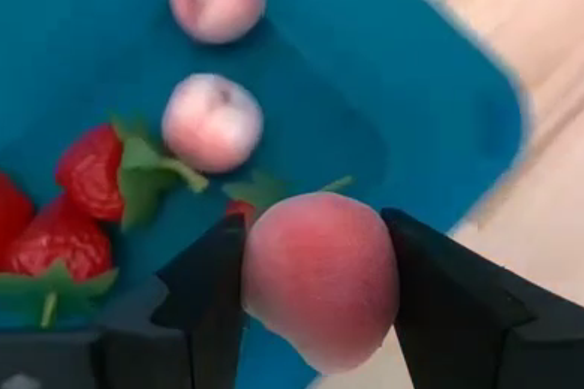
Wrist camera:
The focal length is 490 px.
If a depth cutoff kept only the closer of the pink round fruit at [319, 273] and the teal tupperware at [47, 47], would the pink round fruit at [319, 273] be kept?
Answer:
Yes.
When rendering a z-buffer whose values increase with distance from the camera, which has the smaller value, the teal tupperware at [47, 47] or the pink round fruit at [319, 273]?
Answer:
The pink round fruit.
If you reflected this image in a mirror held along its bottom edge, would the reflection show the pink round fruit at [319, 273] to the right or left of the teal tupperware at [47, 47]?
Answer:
Right.
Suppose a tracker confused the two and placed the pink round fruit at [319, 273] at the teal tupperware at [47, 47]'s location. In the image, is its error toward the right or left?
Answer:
Left.
